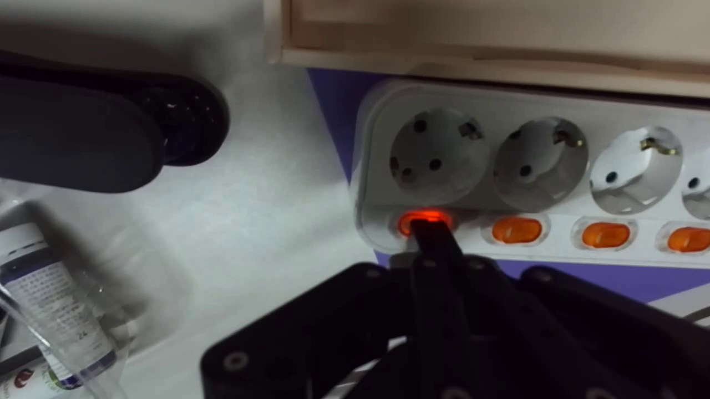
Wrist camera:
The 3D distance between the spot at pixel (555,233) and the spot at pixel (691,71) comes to 3.9 in.
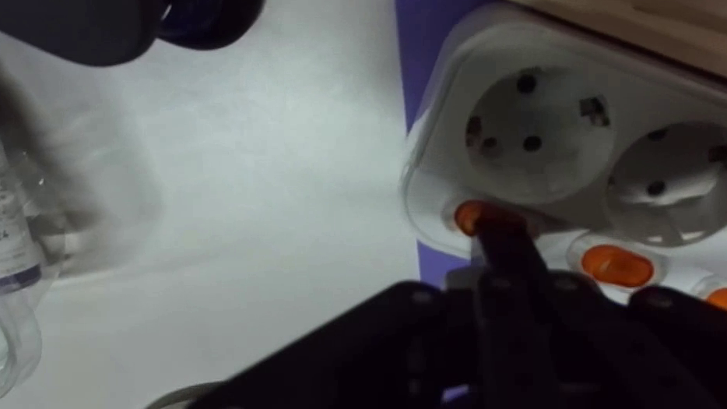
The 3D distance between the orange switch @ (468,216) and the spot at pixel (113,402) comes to 8.4 in.
